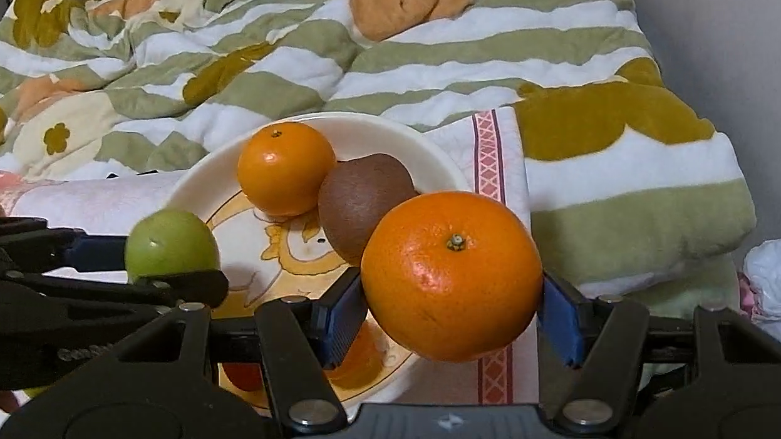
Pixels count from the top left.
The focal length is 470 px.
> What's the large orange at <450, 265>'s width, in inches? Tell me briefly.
The true width of the large orange at <450, 265> is 1.9 inches.
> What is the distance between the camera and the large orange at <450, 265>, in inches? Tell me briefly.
The estimated depth of the large orange at <450, 265> from the camera is 4.6 inches.
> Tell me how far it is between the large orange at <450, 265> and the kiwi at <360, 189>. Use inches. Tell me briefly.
Straight-line distance, the large orange at <450, 265> to the kiwi at <360, 189>: 4.9 inches.
